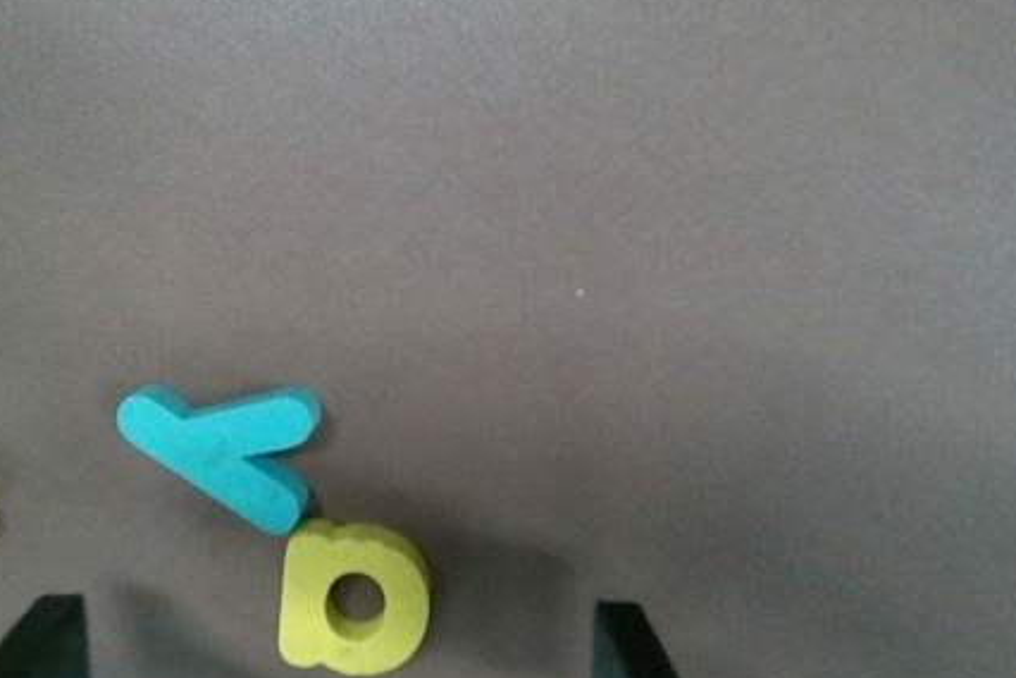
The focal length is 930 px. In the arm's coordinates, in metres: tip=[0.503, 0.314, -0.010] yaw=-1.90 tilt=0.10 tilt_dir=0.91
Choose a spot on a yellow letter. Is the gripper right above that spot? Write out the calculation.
Yellow letter: at (325, 552)
Where the gripper would land: (348, 628)
Error right in the picture ≈ -0.003 m
Error up in the picture ≈ 0.017 m
Picture right, in the arm's axes = (cos(yaw), sin(yaw)) = (cos(-1.90), sin(-1.90)) = (-0.323, -0.946)
Picture up, in the arm's axes = (-sin(yaw), cos(yaw)) = (0.946, -0.323)
Move = error right · picture right + error up · picture up = -0.003 · (-0.323, -0.946) + 0.017 · (0.946, -0.323) = (0.017, -0.003) m
Goal = tip + move = (0.503, 0.314) + (0.017, -0.003) = (0.520, 0.311) m
Distance to move = √(0.017² + (-0.003)²) = 0.017 m
Lined up (within 0.02 m)? 0.017 < 0.02, so yes
